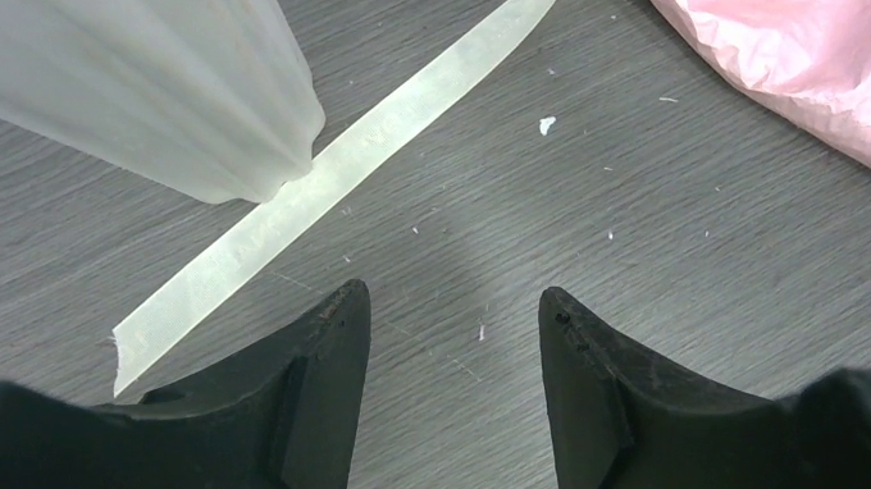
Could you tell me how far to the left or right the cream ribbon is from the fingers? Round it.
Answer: 0.10 m to the left.
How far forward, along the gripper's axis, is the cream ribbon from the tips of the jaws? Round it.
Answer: 0.08 m.
